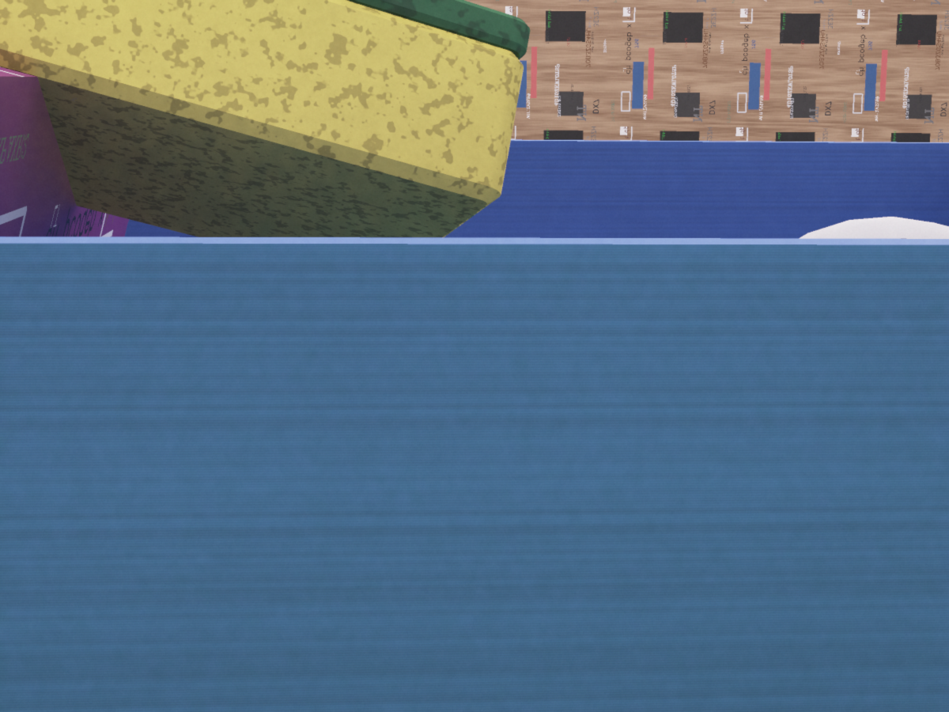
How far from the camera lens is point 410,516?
0.559ft

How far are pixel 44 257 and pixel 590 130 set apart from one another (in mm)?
3746

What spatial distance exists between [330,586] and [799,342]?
0.057m

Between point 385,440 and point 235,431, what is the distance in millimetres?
16

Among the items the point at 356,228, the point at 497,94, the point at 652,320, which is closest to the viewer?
the point at 652,320

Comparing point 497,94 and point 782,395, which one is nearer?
point 782,395

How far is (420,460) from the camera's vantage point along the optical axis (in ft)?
0.556

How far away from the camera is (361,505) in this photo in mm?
170

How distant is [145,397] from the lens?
16.6cm

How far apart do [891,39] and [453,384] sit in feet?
12.732

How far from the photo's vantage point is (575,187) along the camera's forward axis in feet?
1.509

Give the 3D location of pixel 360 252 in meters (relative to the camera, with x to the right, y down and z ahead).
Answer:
(-0.012, -0.011, 0.165)

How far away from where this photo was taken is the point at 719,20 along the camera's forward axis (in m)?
3.818

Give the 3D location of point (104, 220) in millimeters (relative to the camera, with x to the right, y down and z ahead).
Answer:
(-84, -31, 360)

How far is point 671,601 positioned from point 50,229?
16.3 cm

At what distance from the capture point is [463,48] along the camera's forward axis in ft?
0.882

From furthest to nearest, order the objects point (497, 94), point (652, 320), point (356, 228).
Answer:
point (356, 228) → point (497, 94) → point (652, 320)

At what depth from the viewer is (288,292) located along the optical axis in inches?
6.51

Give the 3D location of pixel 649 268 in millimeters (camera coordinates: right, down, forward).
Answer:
(19, -9, 168)

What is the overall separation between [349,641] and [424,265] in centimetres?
4.2

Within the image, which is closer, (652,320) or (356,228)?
(652,320)

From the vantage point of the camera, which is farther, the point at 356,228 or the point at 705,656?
the point at 356,228

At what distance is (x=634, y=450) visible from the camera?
17.1 cm
